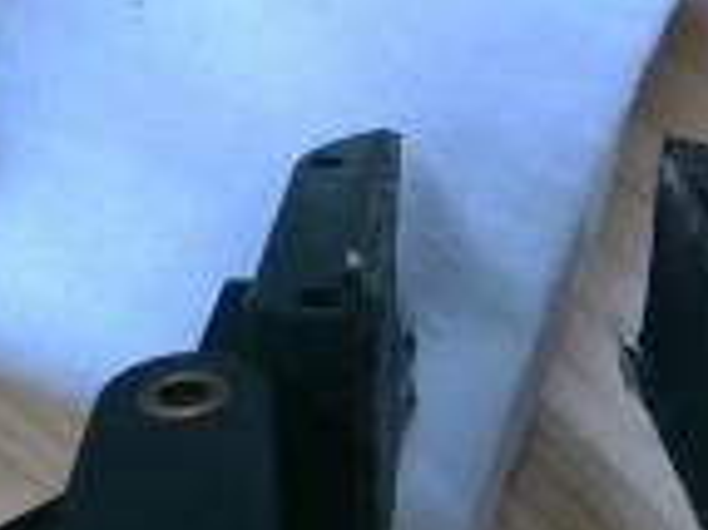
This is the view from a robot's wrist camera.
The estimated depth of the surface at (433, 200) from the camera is 94 mm.
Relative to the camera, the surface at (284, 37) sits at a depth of 108 mm.
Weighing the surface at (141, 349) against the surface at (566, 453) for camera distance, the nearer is the surface at (141, 349).
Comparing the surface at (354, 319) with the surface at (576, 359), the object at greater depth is the surface at (576, 359).
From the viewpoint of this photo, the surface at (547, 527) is 122 mm away.
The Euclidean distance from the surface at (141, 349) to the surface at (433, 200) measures 28 mm.
